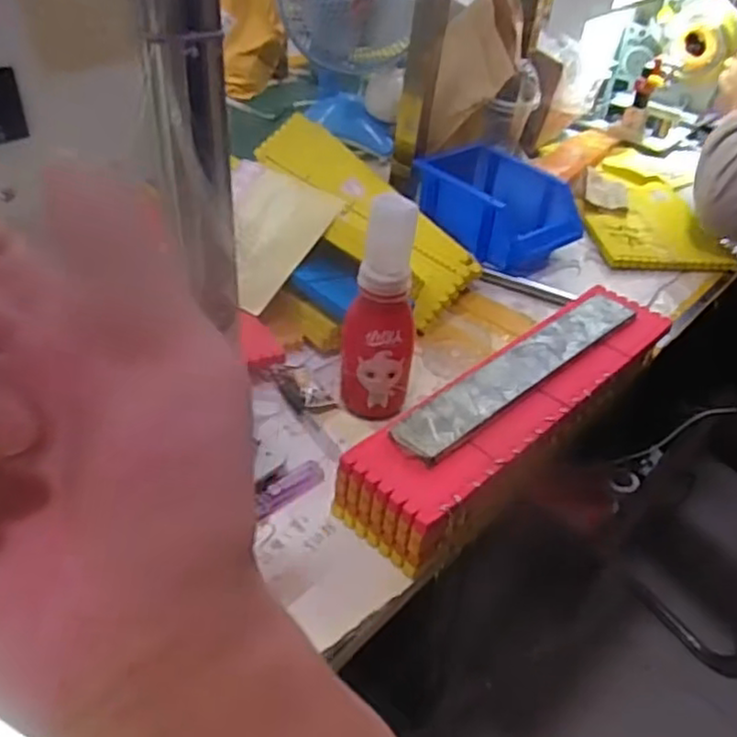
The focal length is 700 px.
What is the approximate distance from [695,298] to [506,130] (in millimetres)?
361

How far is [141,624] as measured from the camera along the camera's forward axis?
0.162 m

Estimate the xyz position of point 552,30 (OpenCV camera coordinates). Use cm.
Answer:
(29.9, -54.9, 113.5)

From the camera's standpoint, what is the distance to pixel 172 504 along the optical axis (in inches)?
6.55

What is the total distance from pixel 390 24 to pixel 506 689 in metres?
1.098

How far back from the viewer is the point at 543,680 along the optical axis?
1244 millimetres

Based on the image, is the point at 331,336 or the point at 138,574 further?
the point at 331,336

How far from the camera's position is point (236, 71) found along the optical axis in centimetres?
125.0

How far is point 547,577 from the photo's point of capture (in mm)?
771

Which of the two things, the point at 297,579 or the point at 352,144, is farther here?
the point at 352,144

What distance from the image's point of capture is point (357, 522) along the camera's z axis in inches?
19.36

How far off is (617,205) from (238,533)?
33.98 inches

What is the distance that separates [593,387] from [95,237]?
1.274ft

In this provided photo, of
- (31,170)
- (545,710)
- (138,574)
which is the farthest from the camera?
(545,710)

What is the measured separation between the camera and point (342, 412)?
599mm

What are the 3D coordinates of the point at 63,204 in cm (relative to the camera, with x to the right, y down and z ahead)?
(-19.6, -10.5, 44.8)

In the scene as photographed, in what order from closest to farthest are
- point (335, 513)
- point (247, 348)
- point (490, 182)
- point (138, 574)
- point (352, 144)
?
1. point (138, 574)
2. point (335, 513)
3. point (247, 348)
4. point (490, 182)
5. point (352, 144)

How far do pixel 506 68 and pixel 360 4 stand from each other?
0.866ft

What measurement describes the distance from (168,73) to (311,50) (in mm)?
693

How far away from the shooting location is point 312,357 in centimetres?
64.9

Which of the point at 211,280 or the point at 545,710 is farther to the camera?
the point at 545,710

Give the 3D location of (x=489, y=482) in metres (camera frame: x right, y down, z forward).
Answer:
(0.084, 0.079, 0.484)

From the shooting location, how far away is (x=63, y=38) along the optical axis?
40.6 cm
